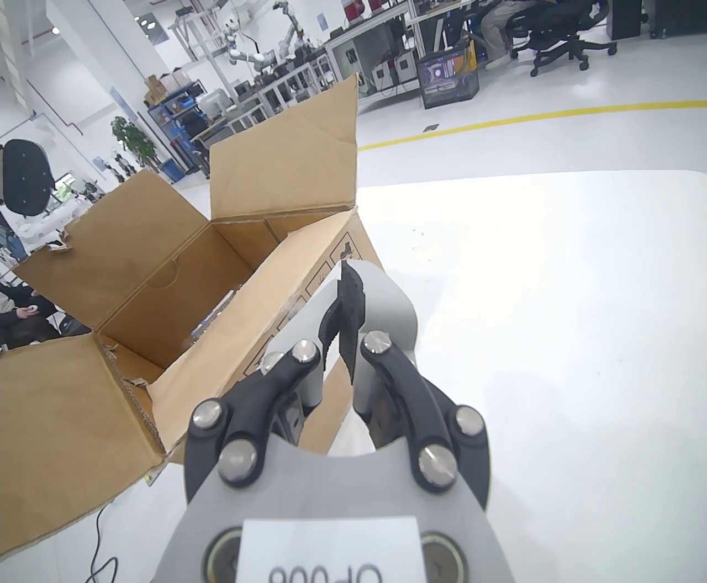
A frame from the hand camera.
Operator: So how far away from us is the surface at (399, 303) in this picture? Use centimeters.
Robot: 8.7 cm
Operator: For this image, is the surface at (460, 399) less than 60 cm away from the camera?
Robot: yes
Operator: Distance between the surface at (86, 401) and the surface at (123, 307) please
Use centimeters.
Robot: 21.4 cm
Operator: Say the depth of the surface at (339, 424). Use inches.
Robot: 11.2 in
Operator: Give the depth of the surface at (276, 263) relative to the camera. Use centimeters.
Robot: 27.6 cm
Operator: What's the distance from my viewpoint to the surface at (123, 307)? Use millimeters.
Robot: 368 mm
